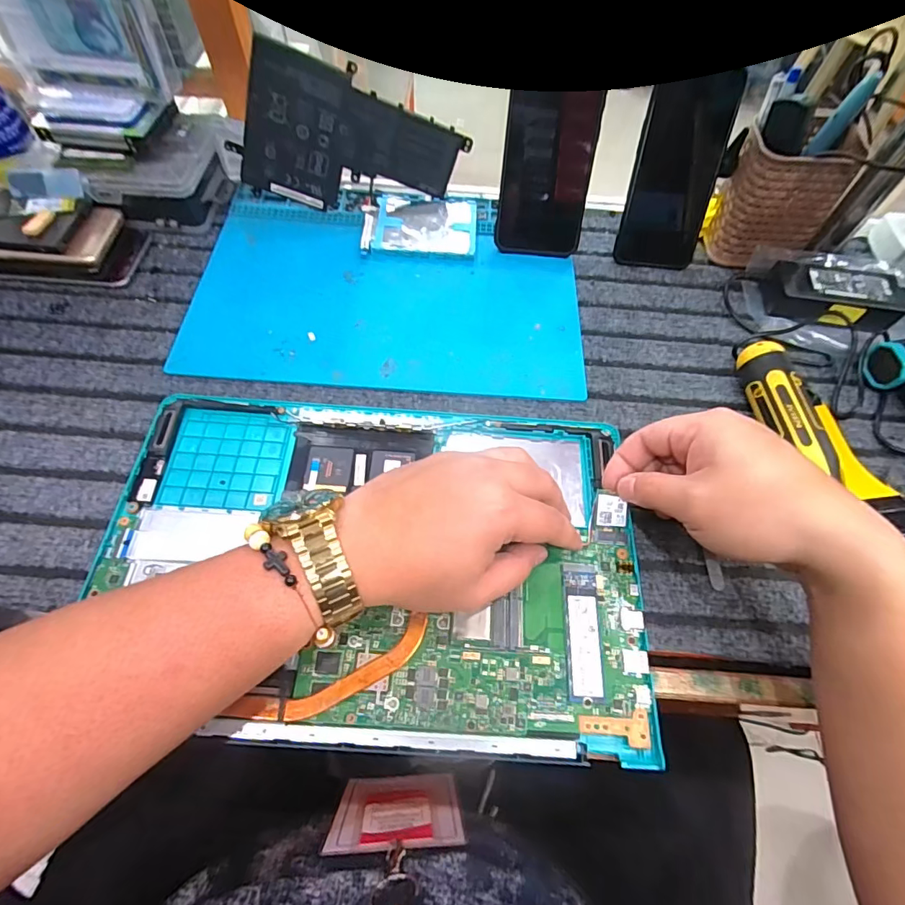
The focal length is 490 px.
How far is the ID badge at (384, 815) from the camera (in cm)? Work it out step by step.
Endpoints: (322, 845), (465, 836)
Real span ≈ 11.0 cm
Span in pixels = √((465 − 322)² + (845 − 836)²) = 143 px
Distance = focal length × real span ÷ span in pixels = 490 × 11.0 ÷ 143 = 37.7 cm
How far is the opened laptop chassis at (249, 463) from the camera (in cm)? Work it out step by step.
Endpoints: (79, 595), (646, 635)
Real span ≈ 38.7 cm
Span in pixels = √((646 − 79)² + (635 − 595)²) = 568 px
Distance = focal length × real span ÷ span in pixels = 490 × 38.7 ÷ 568 = 33.4 cm
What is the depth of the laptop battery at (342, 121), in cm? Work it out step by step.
Endpoints: (251, 54), (472, 147)
Real span ≈ 22.7 cm
Span in pixels = √((472 − 251)² + (147 − 54)²) = 240 px
Distance = focal length × real span ÷ span in pixels = 490 × 22.7 ÷ 240 = 46.3 cm
